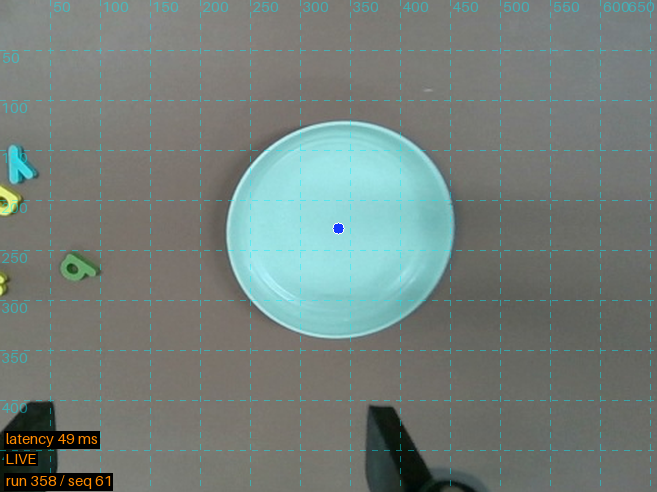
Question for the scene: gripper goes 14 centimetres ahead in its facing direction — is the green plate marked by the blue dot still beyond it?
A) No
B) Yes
B)
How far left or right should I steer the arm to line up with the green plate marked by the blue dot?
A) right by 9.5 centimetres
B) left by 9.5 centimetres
A)
